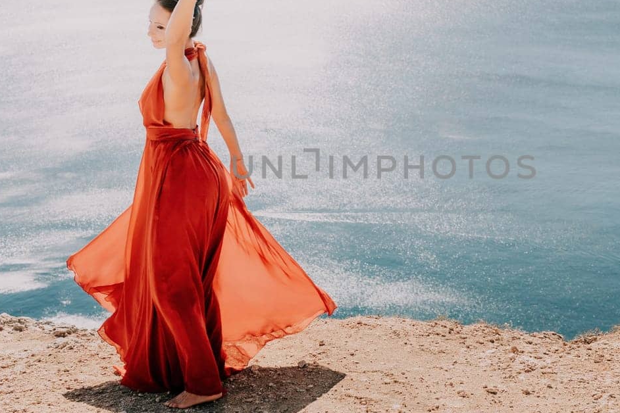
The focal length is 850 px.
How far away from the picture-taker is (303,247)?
74.3 feet

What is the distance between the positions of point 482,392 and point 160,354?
241cm

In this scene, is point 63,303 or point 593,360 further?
point 63,303

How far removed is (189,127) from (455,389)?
2.81 meters

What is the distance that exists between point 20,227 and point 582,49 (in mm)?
38636

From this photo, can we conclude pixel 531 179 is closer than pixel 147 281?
No

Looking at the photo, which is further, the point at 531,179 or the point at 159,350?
the point at 531,179

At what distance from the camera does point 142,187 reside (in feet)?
19.6

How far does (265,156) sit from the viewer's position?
30657 millimetres

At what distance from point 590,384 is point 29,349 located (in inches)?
186

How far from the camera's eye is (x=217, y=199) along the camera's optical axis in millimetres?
5934

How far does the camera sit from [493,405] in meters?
6.26

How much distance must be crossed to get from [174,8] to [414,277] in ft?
52.8

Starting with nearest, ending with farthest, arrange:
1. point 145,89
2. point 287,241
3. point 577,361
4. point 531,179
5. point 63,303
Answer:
point 145,89 < point 577,361 < point 63,303 < point 287,241 < point 531,179

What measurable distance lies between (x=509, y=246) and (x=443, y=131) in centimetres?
1324

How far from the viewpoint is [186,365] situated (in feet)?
19.5

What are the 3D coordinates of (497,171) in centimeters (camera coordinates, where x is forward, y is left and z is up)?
(2945, -656, 122)

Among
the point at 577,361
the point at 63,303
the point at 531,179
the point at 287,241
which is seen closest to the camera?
the point at 577,361

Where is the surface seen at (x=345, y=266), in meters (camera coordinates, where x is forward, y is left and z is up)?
(21.69, -0.91, -1.50)

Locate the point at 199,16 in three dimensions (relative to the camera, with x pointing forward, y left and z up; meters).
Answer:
(5.60, 0.72, 1.24)

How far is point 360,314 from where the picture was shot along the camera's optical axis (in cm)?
1960

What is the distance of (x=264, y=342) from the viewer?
6.54 m

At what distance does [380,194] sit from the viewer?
27032 millimetres
